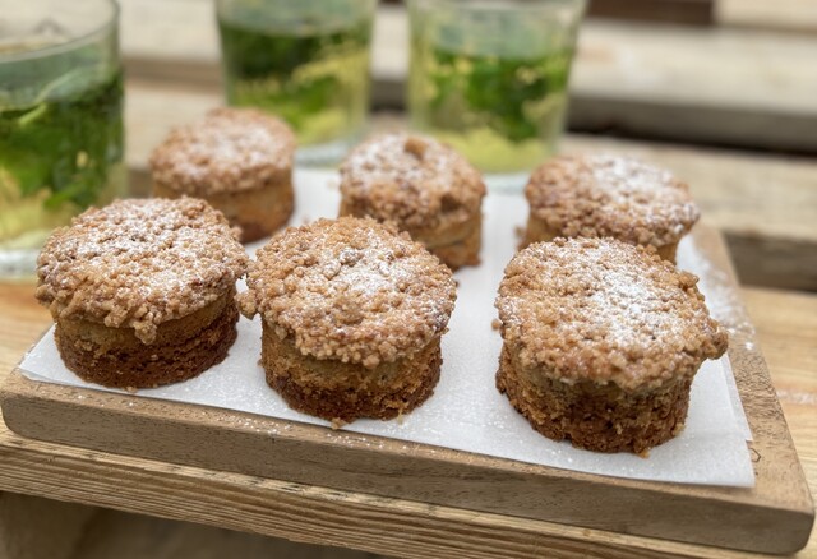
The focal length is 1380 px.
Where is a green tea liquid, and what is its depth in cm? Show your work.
Position in the image: (490, 104)
Edge pixels: (409, 82), (562, 121)
Apparent size = √((562 - 409)² + (121 - 82)²) = 158 px
Physical size ≈ 7.7 cm
Distance = focal length · physical size / apparent size = 1380 · 7.7 / 158 = 67.3 cm
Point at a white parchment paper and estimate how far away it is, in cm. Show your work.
Position in the image: (470, 375)
Edge pixels: (46, 335), (746, 426)
Apparent size = √((746 - 46)² + (426 - 335)²) = 706 px
Physical size ≈ 25.2 cm
Distance = focal length · physical size / apparent size = 1380 · 25.2 / 706 = 49.3 cm
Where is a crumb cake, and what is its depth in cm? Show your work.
Position in the image: (601, 343)
Edge pixels: (507, 267), (686, 410)
Apparent size = √((686 - 507)² + (410 - 267)²) = 229 px
Physical size ≈ 7.8 cm
Distance = focal length · physical size / apparent size = 1380 · 7.8 / 229 = 47.0 cm
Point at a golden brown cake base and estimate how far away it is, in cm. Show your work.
Position in the image: (596, 410)
Edge pixels: (497, 387), (683, 423)
Apparent size = √((683 - 497)² + (423 - 387)²) = 189 px
Physical size ≈ 6.5 cm
Distance = focal length · physical size / apparent size = 1380 · 6.5 / 189 = 47.5 cm
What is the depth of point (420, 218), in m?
0.552
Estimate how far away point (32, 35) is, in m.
0.623
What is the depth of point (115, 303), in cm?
47.6
